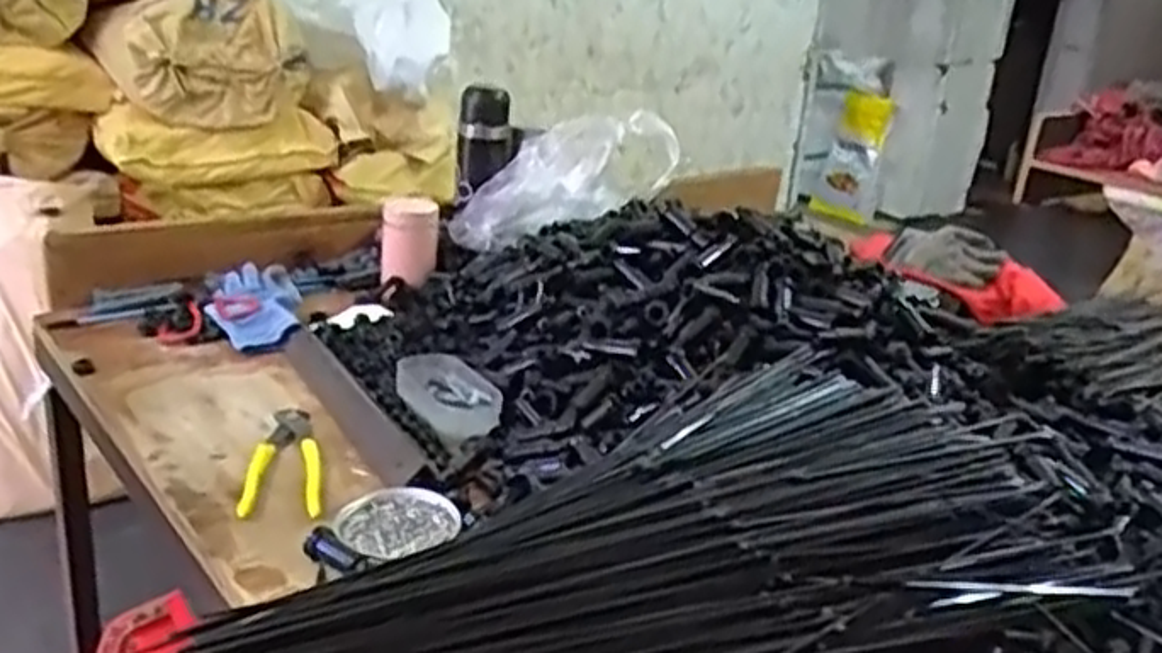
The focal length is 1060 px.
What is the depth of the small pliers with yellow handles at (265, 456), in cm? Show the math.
Edge pixels: (309, 414), (309, 518)
Real size: about 8.5 cm
Size in the image = 518 - 414 = 104 px
Distance = focal length * real size / size in the image = 1060 * 8.5 / 104 = 86.6 cm
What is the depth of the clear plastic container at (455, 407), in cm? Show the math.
Edge pixels: (410, 355), (486, 435)
Real size: about 10.2 cm
Size in the image = sqrt((486 - 410)^2 + (435 - 355)^2) = 110 px
Distance = focal length * real size / size in the image = 1060 * 10.2 / 110 = 98.3 cm
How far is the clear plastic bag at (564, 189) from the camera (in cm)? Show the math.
Edge pixels: (447, 224), (680, 149)
Real size: about 29.2 cm
Size in the image = sqrt((680 - 447)^2 + (224 - 149)^2) = 245 px
Distance = focal length * real size / size in the image = 1060 * 29.2 / 245 = 126.3 cm
